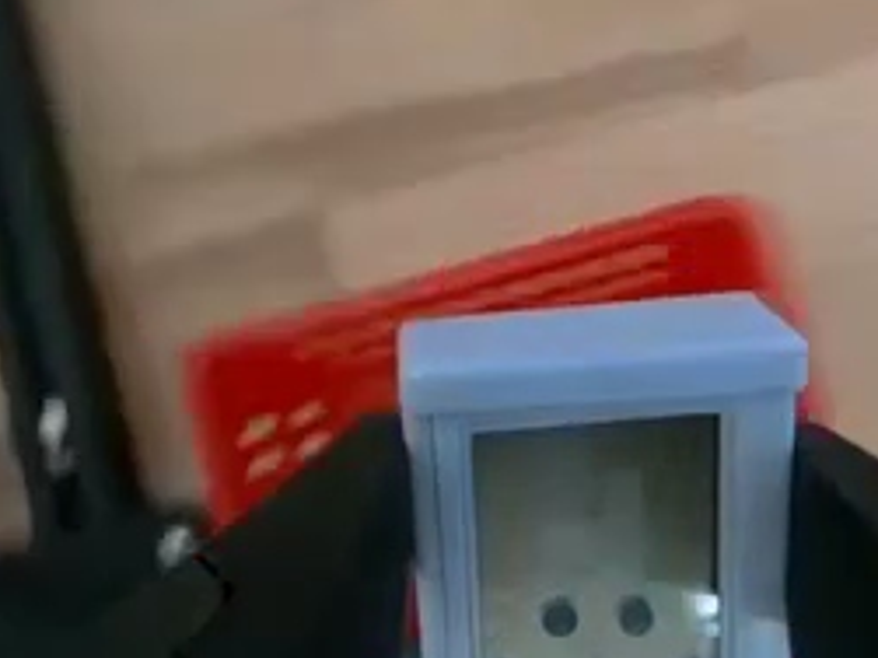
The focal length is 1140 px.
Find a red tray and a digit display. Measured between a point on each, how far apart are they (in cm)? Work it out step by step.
Red tray: pixel (288, 376), depth ≈ 22.2 cm
Digit display: pixel (592, 491), depth ≈ 9.7 cm
Offset across the image ≈ 4.7 cm
Depth offset = 22.2 - 9.7 = 12.5 cm
Distance = √(offset across the image² + depth offset²) = √(4.7² + 12.5²) = 13.4 cm
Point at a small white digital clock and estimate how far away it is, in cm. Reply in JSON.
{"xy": [599, 418], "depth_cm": 9.5}
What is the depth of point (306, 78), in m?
0.272
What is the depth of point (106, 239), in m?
0.277
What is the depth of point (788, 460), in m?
0.097
